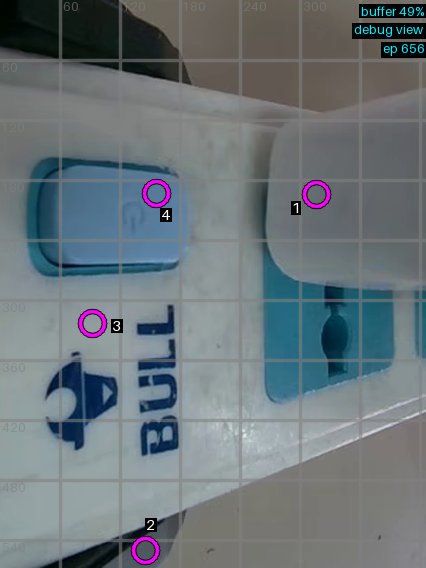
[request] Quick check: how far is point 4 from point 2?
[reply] 5.0 cm
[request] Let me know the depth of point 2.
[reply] 8.1 cm
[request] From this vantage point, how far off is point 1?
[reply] 7.3 cm
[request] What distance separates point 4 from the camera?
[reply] 6.7 cm
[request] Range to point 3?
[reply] 6.5 cm
